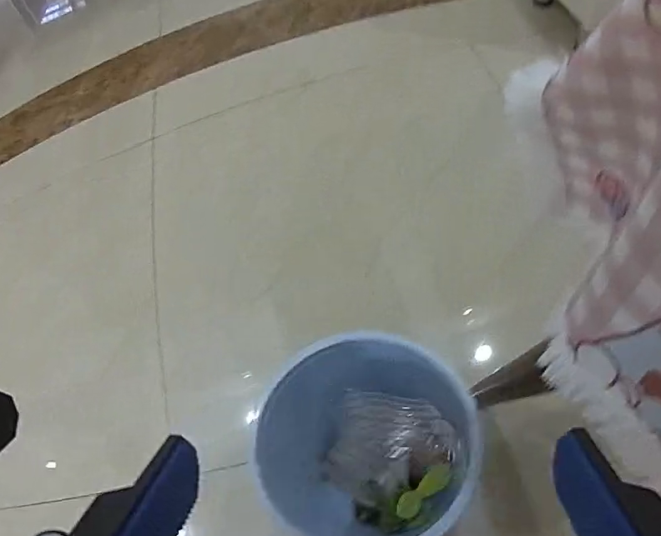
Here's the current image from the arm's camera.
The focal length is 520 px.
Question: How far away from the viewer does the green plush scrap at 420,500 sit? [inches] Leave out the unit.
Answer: 24.7

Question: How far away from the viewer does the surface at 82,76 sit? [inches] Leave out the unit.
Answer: 55.1

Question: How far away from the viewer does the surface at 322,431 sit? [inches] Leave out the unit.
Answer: 26.5

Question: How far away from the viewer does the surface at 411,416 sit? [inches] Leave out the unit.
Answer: 27.1

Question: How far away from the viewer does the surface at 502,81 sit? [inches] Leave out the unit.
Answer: 40.8

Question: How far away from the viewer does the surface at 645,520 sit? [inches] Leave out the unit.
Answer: 2.7

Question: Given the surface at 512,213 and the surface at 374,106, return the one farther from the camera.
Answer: surface at 374,106

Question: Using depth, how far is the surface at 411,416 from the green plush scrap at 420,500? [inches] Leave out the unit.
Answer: 4.7

